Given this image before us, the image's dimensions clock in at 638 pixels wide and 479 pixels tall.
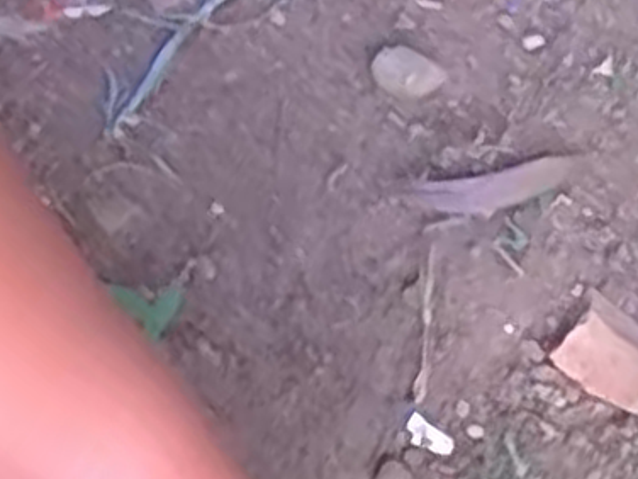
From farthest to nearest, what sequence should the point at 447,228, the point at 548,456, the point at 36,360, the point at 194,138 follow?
the point at 194,138 → the point at 447,228 → the point at 548,456 → the point at 36,360

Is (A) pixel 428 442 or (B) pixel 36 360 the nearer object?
(B) pixel 36 360

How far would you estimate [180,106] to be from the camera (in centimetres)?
70.7

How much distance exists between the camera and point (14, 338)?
0.932ft

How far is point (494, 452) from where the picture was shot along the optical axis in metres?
0.554

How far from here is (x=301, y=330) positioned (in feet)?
1.965

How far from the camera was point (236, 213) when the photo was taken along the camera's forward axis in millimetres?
644

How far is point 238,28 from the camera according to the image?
2.411 feet

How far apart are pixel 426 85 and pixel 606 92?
9.8cm

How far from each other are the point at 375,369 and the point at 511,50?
21.7cm

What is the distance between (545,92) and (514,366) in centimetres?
16.9

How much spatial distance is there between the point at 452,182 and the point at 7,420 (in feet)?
1.198

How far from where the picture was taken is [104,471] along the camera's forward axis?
312 mm

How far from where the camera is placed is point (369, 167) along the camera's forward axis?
0.650 meters

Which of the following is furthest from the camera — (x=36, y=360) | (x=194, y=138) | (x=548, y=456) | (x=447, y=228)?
(x=194, y=138)

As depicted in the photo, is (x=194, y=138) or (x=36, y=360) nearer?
(x=36, y=360)

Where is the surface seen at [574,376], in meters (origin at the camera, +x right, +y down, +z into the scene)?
(0.118, 0.063, 0.564)

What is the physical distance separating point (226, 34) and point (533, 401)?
0.302 m

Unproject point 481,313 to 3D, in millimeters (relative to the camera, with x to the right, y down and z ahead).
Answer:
(77, 35, 582)

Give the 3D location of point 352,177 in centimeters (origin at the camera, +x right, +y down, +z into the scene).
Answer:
(1.8, -3.3, 64.8)

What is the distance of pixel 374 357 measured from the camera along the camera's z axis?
58.2cm

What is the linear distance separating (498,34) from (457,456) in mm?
260

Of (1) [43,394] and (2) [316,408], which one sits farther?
(2) [316,408]
